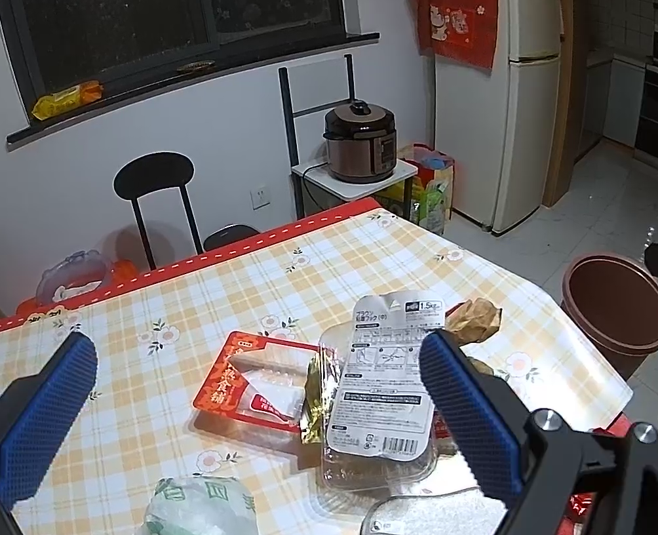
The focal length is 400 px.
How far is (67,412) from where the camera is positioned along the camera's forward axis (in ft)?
0.280

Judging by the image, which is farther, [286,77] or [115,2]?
[286,77]

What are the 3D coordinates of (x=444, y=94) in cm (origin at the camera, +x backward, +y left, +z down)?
(-179.1, -58.9, -81.9)

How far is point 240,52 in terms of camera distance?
1392 mm

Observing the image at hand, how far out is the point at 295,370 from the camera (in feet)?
1.737

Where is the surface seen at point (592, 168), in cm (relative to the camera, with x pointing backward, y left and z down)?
(-243.9, -196.6, -63.7)

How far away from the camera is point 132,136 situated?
1.232 metres

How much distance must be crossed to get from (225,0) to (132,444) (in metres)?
1.545

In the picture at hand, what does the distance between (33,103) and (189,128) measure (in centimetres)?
59.3

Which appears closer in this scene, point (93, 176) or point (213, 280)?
point (213, 280)

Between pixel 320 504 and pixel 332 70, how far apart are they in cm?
163.2

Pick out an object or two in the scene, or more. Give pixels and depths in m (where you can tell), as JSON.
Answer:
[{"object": "white printed card", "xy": [384, 395], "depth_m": 0.377}, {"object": "brown trash bin", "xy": [617, 309]}, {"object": "red snack tray", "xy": [259, 381]}, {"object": "checked tablecloth", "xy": [194, 302], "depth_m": 0.639}]

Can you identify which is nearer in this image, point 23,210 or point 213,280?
point 213,280

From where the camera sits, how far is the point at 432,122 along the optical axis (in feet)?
6.959

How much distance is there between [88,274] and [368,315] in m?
1.188

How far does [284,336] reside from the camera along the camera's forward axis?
1.891 ft

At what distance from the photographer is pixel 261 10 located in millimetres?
1413

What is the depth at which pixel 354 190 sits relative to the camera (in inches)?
58.91
